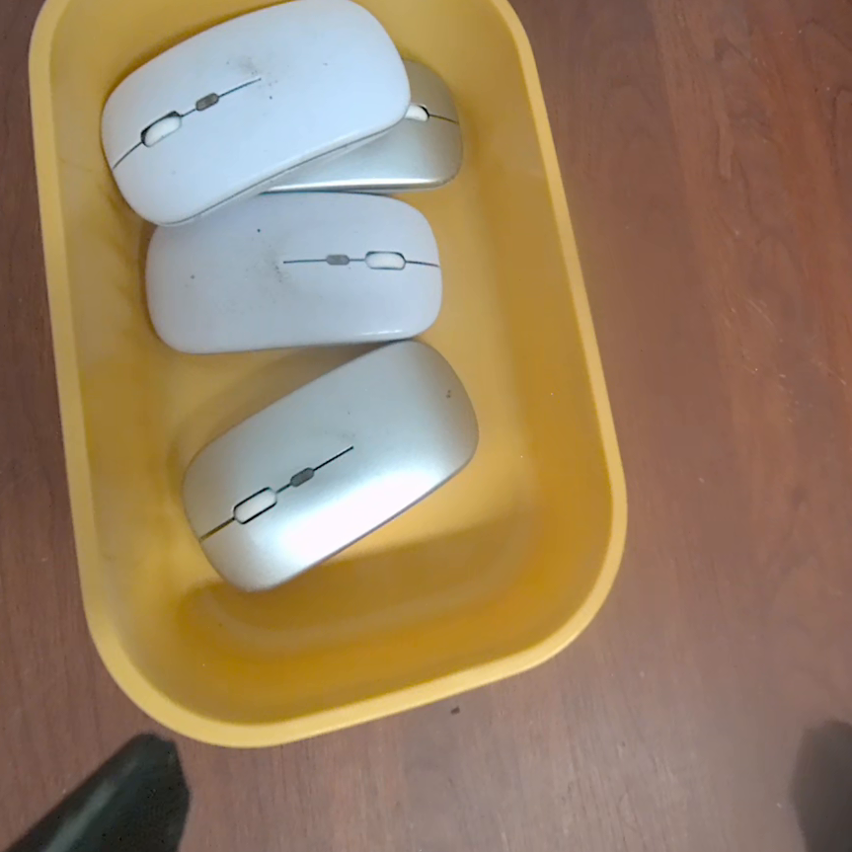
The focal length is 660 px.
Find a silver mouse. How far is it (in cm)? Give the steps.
Position in the image: (370, 435)
Edge pixels: (198, 541), (461, 385)
Size in the image = √((461 - 198)² + (541 - 385)²) = 306 px
Physical size ≈ 10.9 cm
Distance = focal length · physical size / size in the image = 660 · 10.9 / 306 = 23.5 cm
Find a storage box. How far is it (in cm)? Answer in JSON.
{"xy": [476, 583], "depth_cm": 26.9}
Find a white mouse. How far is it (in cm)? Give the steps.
Position in the image: (285, 86)
Edge pixels: (110, 167), (388, 36)
Size in the image = √((388 - 110)² + (167 - 36)²) = 307 px
Physical size ≈ 10.8 cm
Distance = focal length · physical size / size in the image = 660 · 10.8 / 307 = 23.2 cm
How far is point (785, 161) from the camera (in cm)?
35.3
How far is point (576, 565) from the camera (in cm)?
23.5
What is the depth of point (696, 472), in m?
0.31
